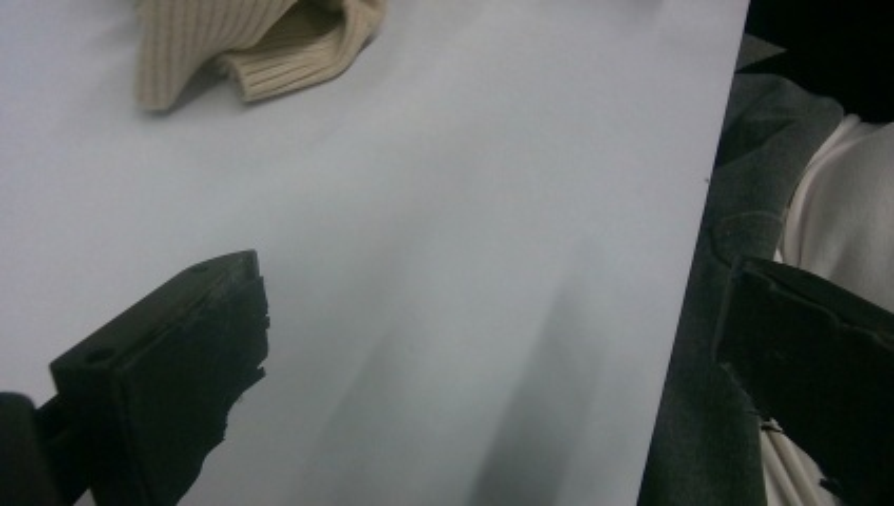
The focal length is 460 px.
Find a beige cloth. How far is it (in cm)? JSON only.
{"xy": [283, 45], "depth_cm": 17.0}
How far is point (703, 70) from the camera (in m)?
0.226
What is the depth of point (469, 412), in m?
0.130
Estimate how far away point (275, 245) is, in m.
0.145
